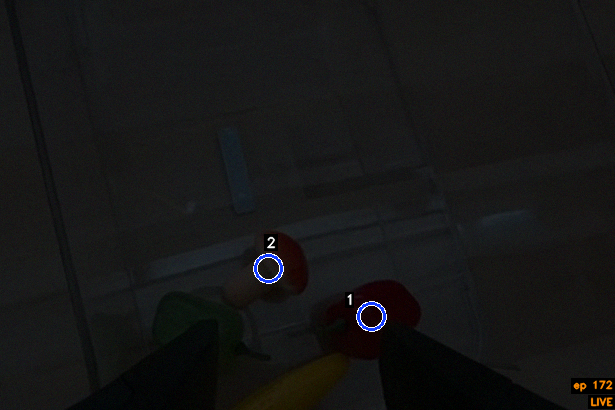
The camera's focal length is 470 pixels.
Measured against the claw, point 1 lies right.
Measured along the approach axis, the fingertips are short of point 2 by 3.1 inches.
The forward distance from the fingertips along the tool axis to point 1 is 2.8 inches.
